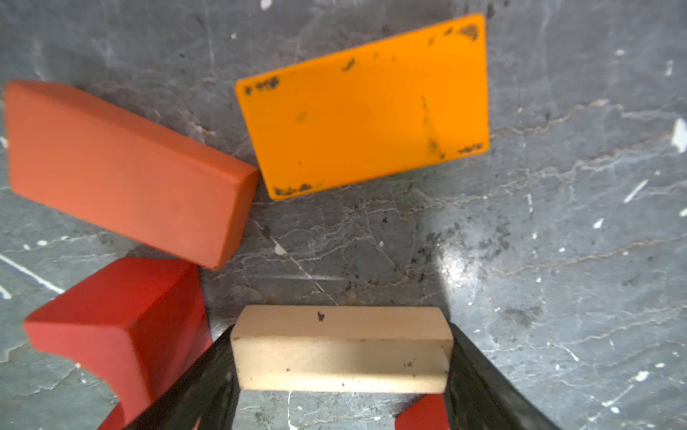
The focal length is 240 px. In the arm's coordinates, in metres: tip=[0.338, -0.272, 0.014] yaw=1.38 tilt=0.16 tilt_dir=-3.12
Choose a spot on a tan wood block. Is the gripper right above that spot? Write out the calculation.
Tan wood block: pixel (301, 348)
Going straight down, the gripper lands at: (341, 342)
Offset right in the image ~ -0.013 m
Offset up in the image ~ 0.009 m (as if seen from straight overhead; perspective puts the point's pixel below the landing spot)
Image right, in the arm's axes = (cos(yaw), sin(yaw)) = (cos(1.38), sin(1.38)) = (0.190, 0.982)
Image up, in the arm's axes = (-sin(yaw), cos(yaw)) = (-0.982, 0.190)
Move = offset right * image right + offset up * image up = -0.013 * (0.190, 0.982) + 0.009 * (-0.982, 0.190) = (-0.011, -0.011) m
Target = tip + move = (0.338, -0.272) + (-0.011, -0.011) = (0.327, -0.283) m
Distance to move = sqrt((-0.011)**2 + (-0.011)**2) = 0.016 m
Lined up (within 0.02 m)? 0.016 < 0.02, so yes
